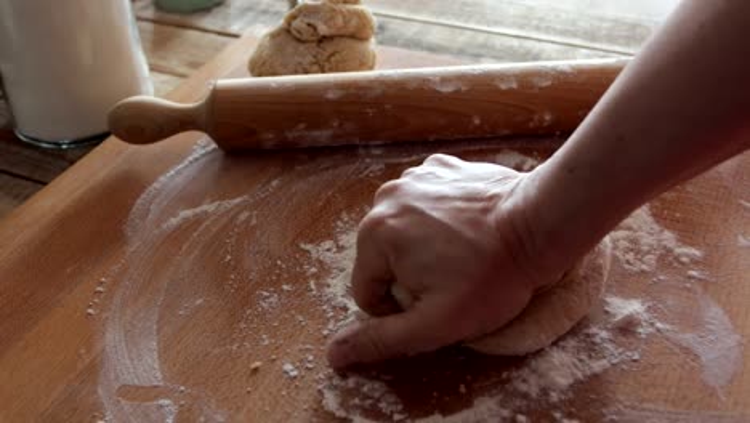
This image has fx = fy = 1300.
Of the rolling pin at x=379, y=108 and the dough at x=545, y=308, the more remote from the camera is the rolling pin.
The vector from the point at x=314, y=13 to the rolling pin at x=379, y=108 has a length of 3.9in.
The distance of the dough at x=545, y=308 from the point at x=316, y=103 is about 9.5in.
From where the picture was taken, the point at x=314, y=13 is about 36.9in away.
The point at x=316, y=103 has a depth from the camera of 34.7in.
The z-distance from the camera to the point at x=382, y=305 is 28.9in.
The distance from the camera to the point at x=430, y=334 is 27.5in.
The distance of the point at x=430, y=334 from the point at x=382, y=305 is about 1.8in.
